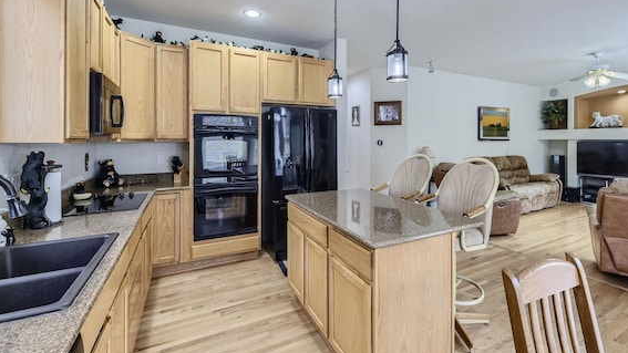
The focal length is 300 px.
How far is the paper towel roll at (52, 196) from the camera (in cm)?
180.4
